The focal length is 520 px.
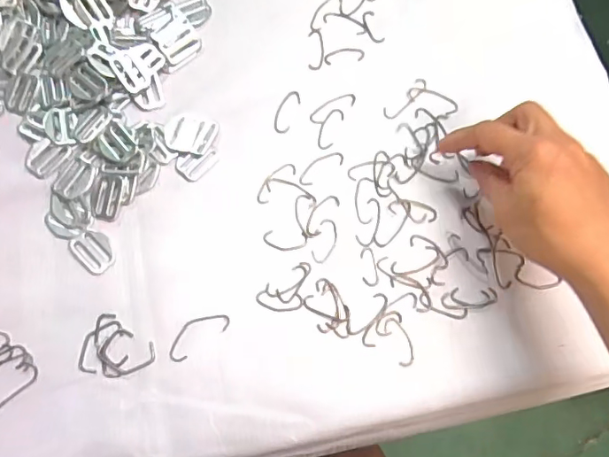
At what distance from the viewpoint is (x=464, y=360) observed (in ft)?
1.151

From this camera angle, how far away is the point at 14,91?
397 mm

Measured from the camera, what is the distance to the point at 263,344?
351mm

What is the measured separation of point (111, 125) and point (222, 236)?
0.119 m

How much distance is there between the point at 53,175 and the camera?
0.378 meters

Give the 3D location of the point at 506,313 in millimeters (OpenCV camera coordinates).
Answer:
(142, 60, 361)

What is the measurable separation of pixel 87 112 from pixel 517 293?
0.343 meters

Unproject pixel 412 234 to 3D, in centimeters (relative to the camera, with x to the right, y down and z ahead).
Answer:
(7.9, 0.4, 37.7)

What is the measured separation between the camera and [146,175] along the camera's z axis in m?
0.381

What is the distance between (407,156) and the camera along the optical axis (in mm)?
395

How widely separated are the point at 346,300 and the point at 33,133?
26.3 centimetres

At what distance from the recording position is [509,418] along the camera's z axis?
3.548ft

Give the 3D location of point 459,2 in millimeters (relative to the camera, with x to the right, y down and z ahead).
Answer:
(131, -190, 434)

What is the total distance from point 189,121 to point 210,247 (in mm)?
101

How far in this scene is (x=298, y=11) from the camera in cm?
42.9

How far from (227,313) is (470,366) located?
0.169m

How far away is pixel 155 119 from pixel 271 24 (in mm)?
125

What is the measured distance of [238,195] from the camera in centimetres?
38.4
